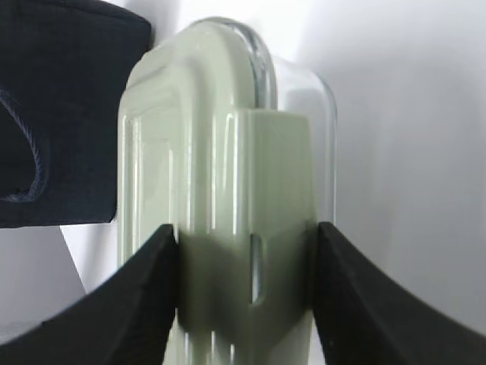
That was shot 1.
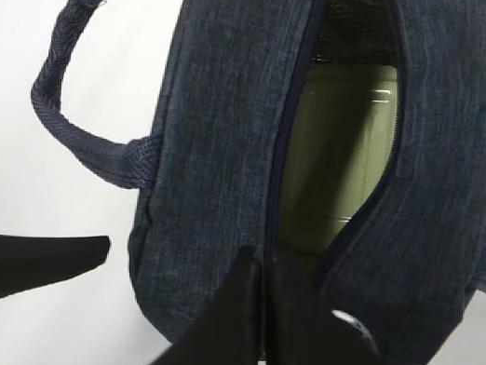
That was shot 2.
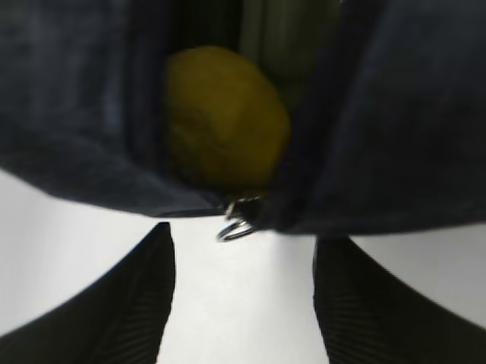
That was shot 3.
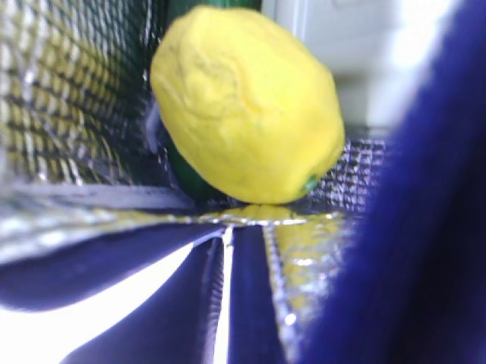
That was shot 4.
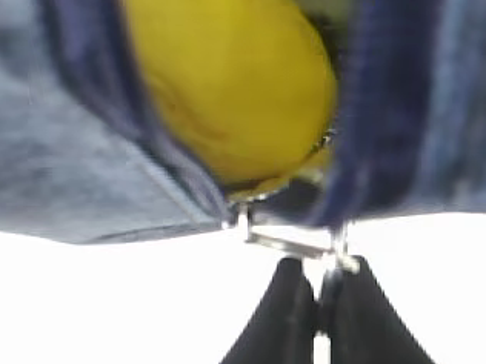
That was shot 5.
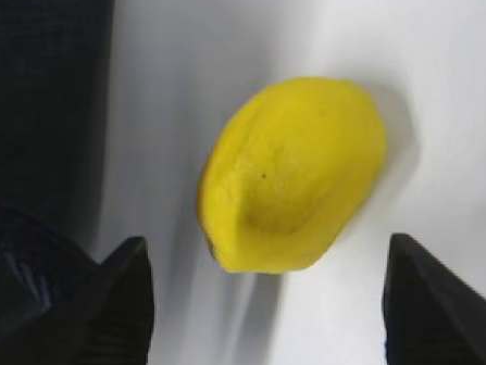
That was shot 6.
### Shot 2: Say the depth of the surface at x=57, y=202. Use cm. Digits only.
38.4

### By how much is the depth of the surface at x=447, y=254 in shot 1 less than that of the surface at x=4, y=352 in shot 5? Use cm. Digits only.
10.0

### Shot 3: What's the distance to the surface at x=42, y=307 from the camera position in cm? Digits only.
25.7

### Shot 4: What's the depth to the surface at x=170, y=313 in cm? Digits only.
7.0

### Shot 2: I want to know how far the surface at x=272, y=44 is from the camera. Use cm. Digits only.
16.1

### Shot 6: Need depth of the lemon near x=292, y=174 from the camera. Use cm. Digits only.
14.0

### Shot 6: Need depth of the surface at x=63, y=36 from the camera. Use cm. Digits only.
19.7

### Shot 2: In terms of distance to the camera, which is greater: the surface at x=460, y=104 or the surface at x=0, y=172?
surface at x=0, y=172

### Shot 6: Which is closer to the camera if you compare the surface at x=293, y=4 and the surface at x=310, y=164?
surface at x=310, y=164

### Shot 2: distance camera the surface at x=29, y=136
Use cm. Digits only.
40.2

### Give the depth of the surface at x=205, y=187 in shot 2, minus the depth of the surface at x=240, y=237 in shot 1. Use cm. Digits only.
7.9

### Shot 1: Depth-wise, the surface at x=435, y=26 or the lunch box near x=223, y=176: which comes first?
lunch box near x=223, y=176

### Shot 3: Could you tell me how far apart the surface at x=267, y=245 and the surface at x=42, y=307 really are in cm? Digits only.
16.5

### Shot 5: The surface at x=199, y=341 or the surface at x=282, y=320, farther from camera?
surface at x=199, y=341

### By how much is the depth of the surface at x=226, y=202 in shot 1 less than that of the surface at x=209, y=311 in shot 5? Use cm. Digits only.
12.9

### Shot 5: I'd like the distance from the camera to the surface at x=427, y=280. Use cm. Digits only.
19.9

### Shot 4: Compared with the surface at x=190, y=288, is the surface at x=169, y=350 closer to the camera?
Yep

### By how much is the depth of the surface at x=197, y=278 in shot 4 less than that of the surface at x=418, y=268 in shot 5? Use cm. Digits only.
11.6

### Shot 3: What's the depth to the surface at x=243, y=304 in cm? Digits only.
21.8

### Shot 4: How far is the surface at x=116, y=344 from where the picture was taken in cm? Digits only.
6.0

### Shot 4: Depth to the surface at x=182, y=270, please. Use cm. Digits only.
8.7

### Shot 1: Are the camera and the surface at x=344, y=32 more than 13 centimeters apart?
Yep

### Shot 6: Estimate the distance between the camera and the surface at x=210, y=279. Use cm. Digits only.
21.7

